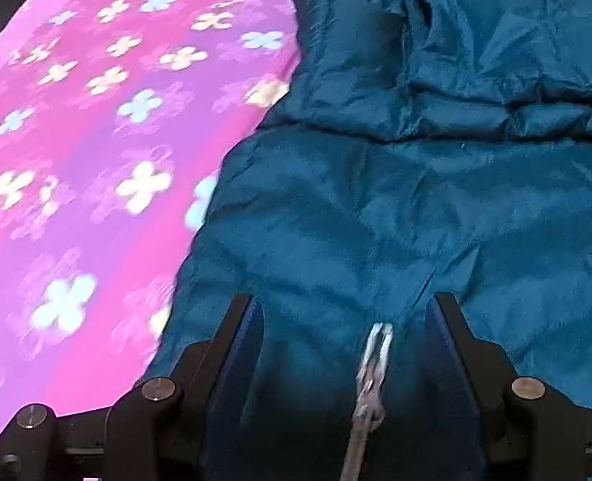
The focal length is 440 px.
Seen from the camera, point (152, 326) lies at a depth of 20.2 cm.
Seen from the camera, point (278, 9) lies at a depth of 39.1 cm.
Seen from the camera, point (307, 333) lies at a depth of 16.9 cm.
Seen from the camera, point (149, 296) lies at a depth of 21.2 cm.
Seen from the camera, point (354, 263) lies at a depth of 18.4 cm.
Seen from the camera, point (159, 423) lies at a depth of 7.4 cm.
